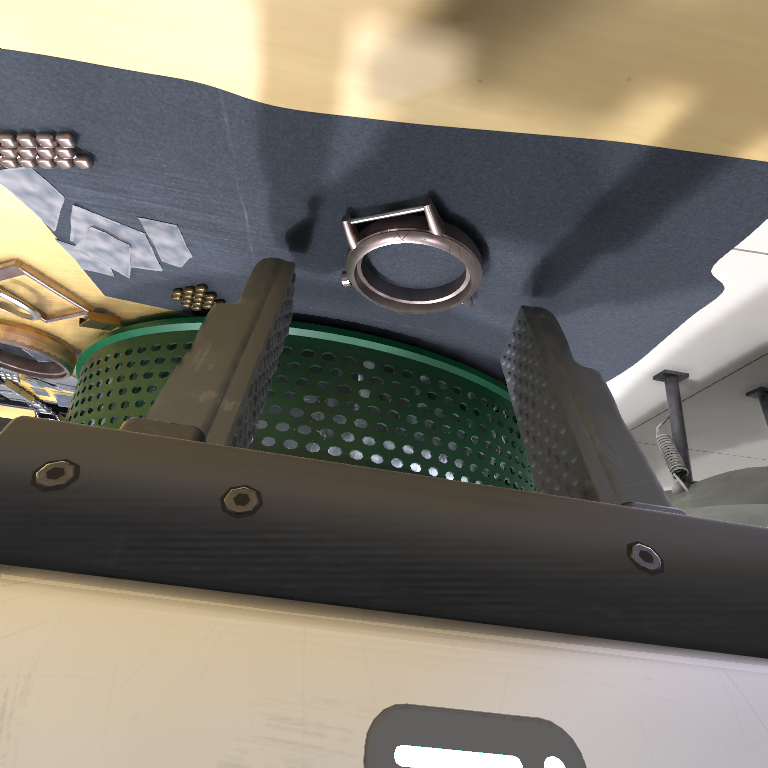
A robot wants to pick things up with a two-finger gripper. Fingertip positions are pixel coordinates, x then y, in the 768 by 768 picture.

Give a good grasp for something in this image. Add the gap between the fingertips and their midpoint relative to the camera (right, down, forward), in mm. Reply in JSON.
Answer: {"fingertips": [[301, 243], [519, 265]], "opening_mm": 62, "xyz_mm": [7, -37, 145]}

